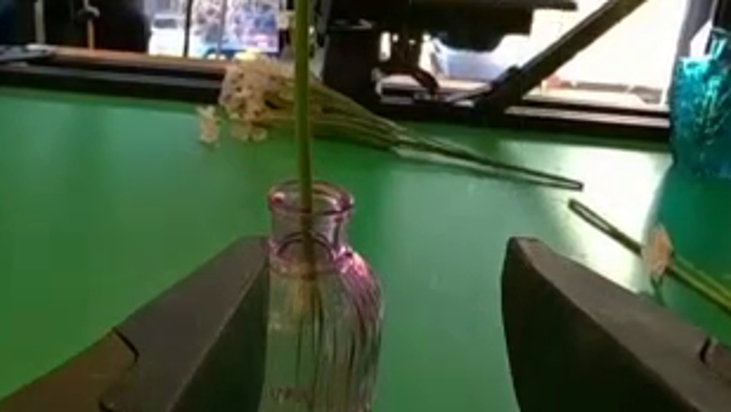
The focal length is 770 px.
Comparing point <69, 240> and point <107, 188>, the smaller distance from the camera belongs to point <69, 240>.
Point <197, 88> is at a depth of 76.4 cm.
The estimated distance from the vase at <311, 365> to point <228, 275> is 15.9 cm.
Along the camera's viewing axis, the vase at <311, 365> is 24.4 cm out.
